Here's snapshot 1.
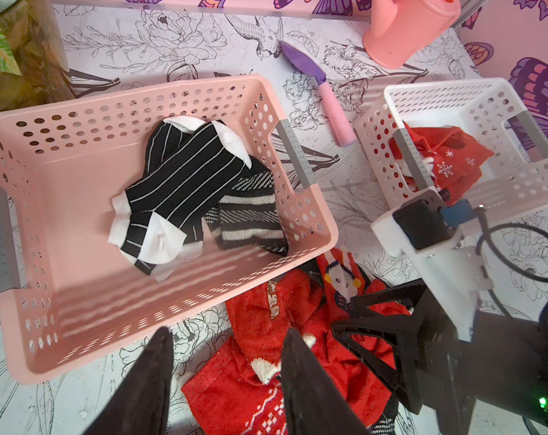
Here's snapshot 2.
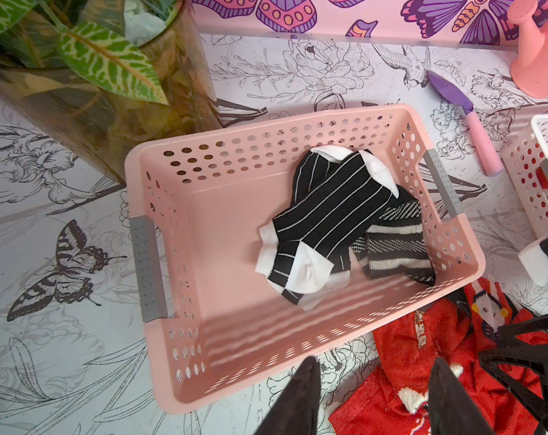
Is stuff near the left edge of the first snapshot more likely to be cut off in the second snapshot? no
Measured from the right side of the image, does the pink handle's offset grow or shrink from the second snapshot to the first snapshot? grow
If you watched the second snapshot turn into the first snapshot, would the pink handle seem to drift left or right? left
